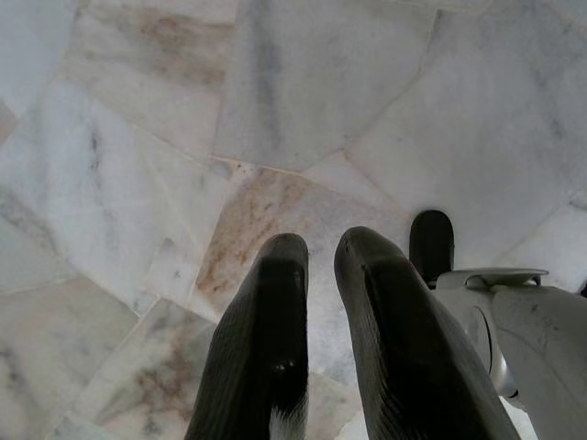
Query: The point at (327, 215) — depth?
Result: Roughly 68.6 cm.
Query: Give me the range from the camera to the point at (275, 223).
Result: 70.2 cm, roughly.
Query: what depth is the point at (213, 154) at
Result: Close to 71.3 cm.
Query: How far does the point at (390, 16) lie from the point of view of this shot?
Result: Maybe 65.4 cm.
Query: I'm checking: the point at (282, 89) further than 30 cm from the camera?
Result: Yes
